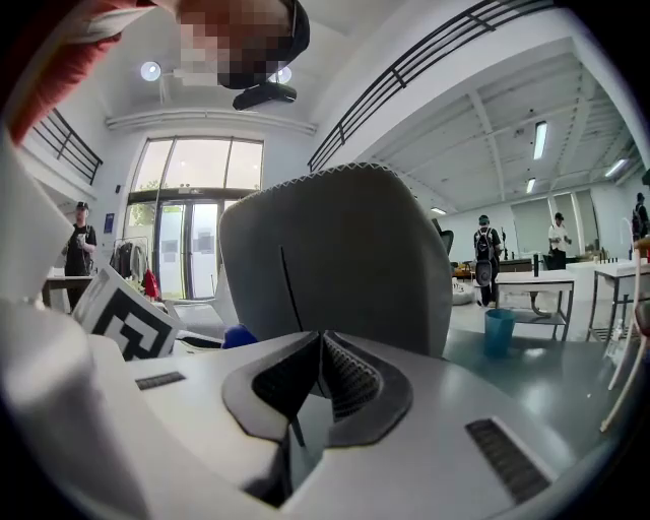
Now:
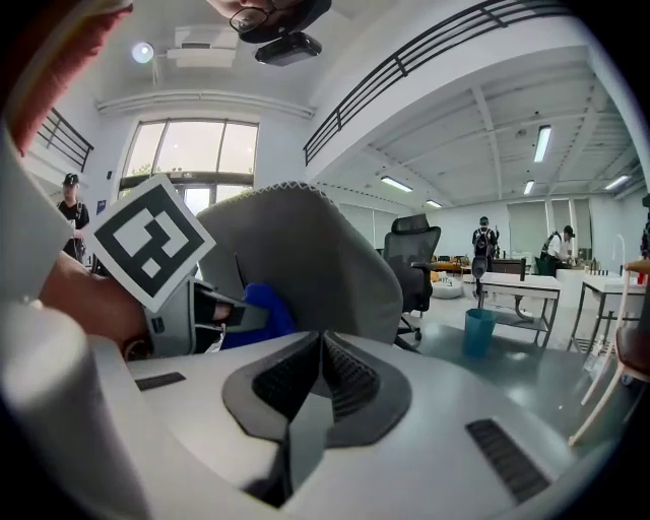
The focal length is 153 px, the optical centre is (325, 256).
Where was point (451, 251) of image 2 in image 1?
[459, 257]
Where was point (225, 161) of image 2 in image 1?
[232, 178]
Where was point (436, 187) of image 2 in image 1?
[439, 194]
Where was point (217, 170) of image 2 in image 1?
[225, 186]
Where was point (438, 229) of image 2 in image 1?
[450, 232]
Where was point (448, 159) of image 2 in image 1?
[450, 166]
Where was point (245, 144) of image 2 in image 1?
[250, 161]
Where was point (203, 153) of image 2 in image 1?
[210, 170]
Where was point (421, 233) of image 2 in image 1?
[434, 237]
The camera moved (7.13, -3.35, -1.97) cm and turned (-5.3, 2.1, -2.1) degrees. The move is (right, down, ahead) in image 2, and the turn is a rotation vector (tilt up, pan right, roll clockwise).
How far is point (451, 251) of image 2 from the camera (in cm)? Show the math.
In image 1: (459, 257)
Lens distortion: too large to triangulate
Depth by eye ~ 537.6 cm
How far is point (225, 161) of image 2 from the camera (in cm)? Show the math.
In image 1: (232, 178)
Lens distortion: too large to triangulate
Depth by eye ~ 321.2 cm
